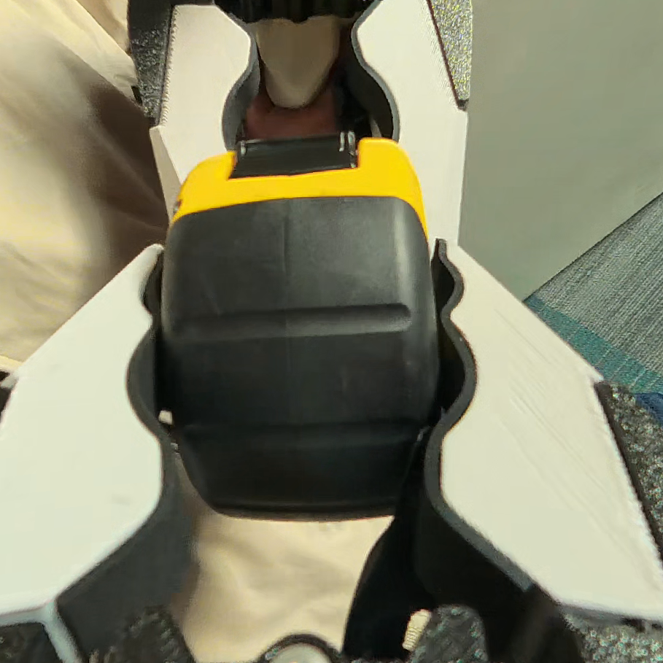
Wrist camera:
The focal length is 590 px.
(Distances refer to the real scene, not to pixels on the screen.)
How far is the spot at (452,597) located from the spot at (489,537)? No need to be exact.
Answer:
That's roughly 0.01 meters.
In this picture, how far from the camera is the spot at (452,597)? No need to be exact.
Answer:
Roughly 0.07 meters from the viewpoint.
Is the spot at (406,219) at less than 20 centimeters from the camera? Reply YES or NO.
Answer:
YES
